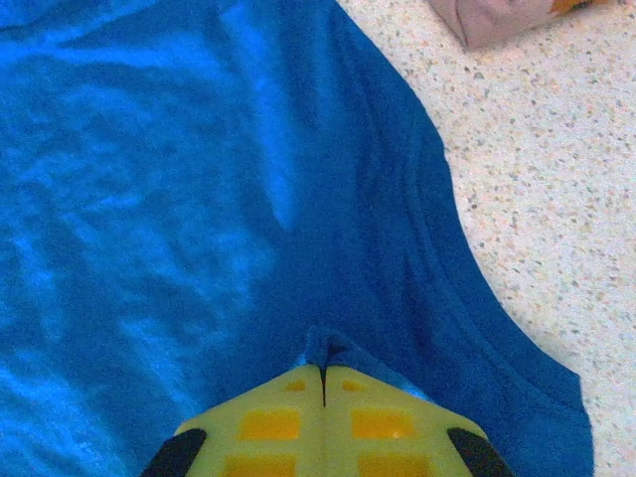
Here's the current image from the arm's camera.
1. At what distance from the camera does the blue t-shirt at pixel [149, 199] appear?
It's 8.1 in away.
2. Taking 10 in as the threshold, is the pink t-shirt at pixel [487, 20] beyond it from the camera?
no
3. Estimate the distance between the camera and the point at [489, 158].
Depth: 8.0 in.
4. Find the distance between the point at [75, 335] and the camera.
Approximately 8.0 in.
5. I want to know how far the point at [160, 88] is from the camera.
It's 8.1 in away.
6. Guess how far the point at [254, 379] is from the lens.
7.9 in from the camera.
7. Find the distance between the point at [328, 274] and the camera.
About 7.8 in from the camera.
